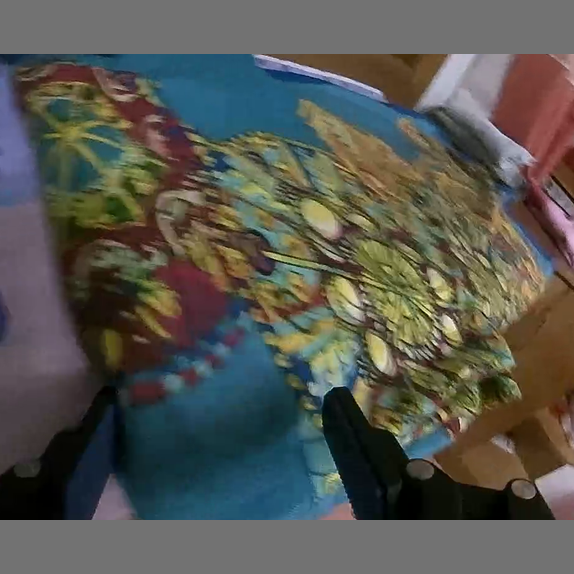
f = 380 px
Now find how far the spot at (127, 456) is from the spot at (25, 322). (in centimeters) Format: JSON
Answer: {"answer_cm": 5.9}
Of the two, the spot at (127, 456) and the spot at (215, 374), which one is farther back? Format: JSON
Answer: {"answer": "spot at (215, 374)"}
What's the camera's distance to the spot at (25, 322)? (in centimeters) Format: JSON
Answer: {"answer_cm": 10.7}
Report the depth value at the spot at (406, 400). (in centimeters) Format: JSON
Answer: {"answer_cm": 17.1}
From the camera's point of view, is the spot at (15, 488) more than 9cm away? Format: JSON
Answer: {"answer": false}
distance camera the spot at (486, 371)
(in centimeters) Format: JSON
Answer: {"answer_cm": 21.0}
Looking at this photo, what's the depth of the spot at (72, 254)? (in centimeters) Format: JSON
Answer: {"answer_cm": 12.8}
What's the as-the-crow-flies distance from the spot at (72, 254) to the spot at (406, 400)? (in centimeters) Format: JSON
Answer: {"answer_cm": 16.0}
